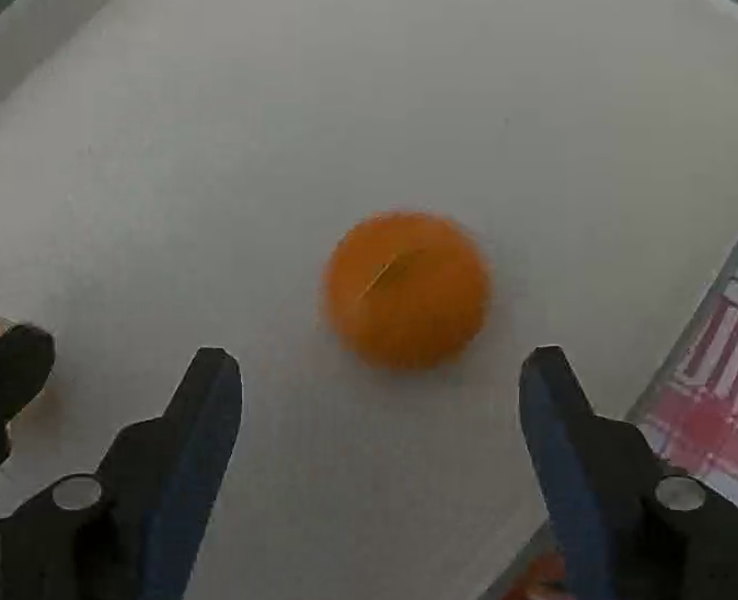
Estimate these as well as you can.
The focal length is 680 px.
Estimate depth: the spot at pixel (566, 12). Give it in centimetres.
about 19 centimetres

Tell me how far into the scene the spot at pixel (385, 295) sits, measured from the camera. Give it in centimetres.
about 14 centimetres

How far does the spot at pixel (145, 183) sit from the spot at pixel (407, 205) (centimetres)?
about 8 centimetres

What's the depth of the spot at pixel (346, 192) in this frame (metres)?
about 0.18 metres

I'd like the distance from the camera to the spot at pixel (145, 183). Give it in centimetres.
about 18 centimetres

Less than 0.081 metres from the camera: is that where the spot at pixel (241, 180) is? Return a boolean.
false

